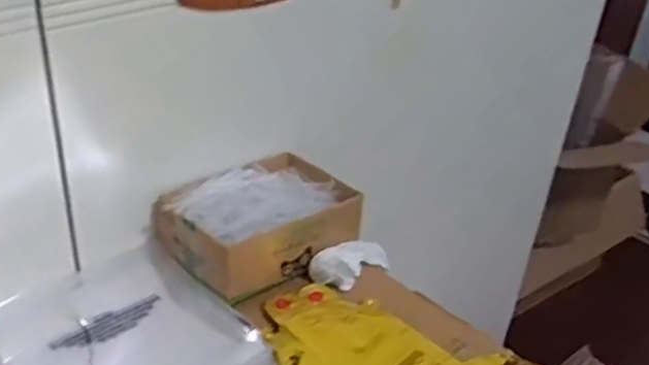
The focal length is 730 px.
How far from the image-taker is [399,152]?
1265 millimetres

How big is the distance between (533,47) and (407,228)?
0.44m

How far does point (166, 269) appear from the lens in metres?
0.78

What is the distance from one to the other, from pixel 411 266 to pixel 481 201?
0.20 m

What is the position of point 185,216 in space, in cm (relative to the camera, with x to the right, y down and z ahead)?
(-14.0, 3.4, 71.4)

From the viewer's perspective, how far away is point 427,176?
131.1cm

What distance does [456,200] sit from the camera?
1356mm

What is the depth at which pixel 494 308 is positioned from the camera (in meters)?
1.55

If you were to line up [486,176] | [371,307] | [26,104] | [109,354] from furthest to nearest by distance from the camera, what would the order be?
[486,176] > [109,354] > [371,307] > [26,104]

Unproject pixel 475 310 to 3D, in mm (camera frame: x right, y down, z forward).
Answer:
(311, 270, 1539)

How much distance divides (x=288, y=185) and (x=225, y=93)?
54.2 cm

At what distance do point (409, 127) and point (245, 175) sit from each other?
50.0 cm

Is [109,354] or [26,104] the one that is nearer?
[26,104]

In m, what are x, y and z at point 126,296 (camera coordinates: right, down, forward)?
(-0.219, 0.126, 0.780)

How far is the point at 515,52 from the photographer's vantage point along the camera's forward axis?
110.8 cm

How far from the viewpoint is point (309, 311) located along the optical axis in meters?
0.71

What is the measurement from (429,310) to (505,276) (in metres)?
0.81

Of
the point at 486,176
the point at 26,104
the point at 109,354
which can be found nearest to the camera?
the point at 26,104

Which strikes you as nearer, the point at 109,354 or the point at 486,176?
the point at 109,354

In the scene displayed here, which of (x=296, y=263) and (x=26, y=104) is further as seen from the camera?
(x=296, y=263)

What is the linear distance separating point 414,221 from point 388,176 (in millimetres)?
132

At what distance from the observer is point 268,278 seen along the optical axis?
0.71 metres

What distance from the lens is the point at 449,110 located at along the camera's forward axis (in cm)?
120.2
